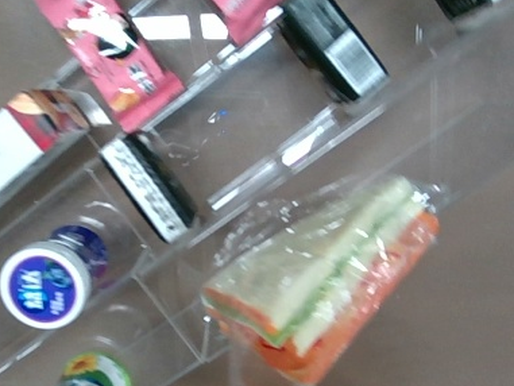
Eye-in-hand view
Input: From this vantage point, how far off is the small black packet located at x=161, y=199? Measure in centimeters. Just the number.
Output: 33.8
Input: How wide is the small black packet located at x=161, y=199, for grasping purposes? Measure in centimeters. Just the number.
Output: 3.2
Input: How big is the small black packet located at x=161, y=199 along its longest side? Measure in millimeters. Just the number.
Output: 73
